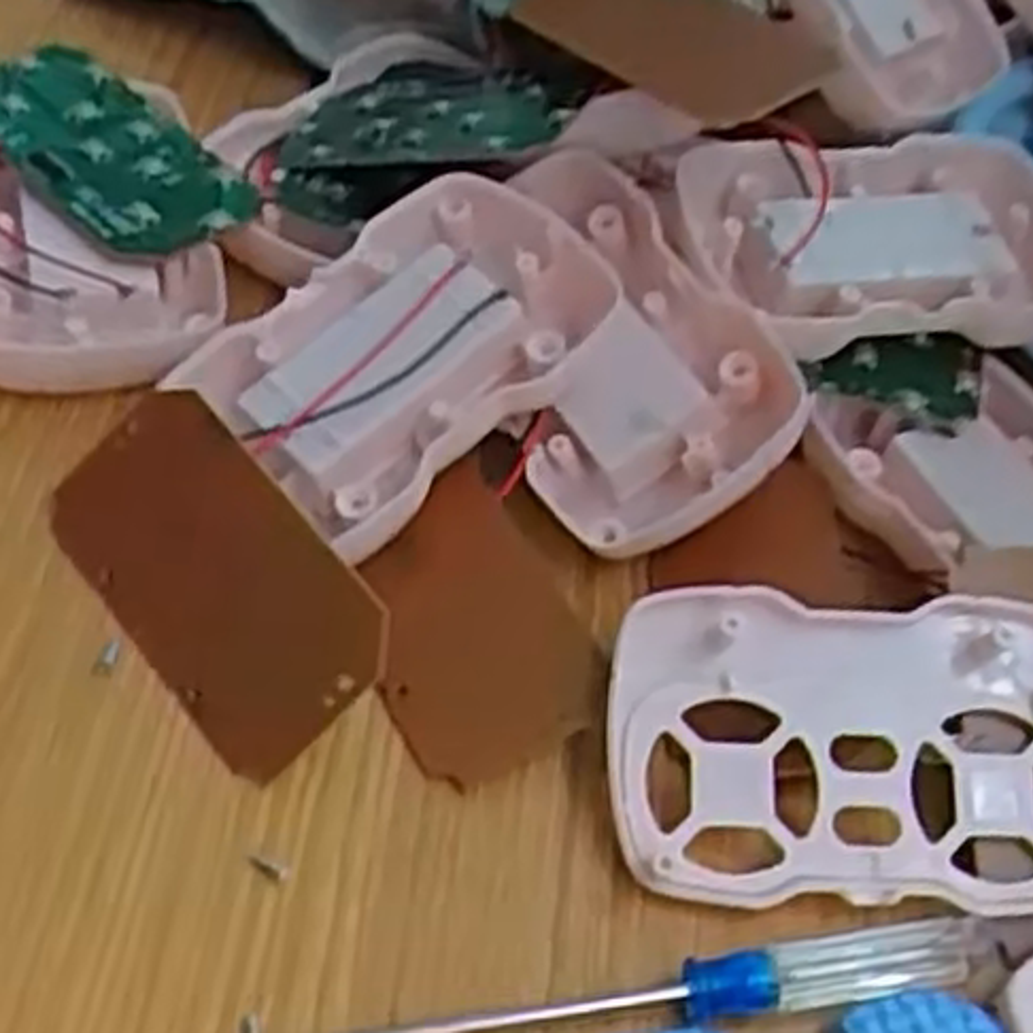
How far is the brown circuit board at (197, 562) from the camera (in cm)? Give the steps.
Endpoints: (92, 449), (335, 720)
True span: about 6.5 cm
Span in the image = sqrt((335 - 92)^2 + (720 - 449)^2) = 364 px
Focal length: about 1520 px
Depth = focal length * true span / span in the image = 1520 * 6.5 / 364 = 27.1 cm
